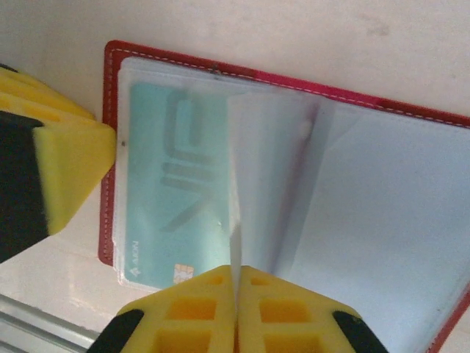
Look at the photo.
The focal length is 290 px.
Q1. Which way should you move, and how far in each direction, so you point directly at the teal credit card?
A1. 0.026 m left, 0.006 m up

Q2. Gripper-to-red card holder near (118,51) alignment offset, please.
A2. 0.047 m left, 0.066 m up

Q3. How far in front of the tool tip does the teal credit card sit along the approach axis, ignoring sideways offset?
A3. 0.036 m

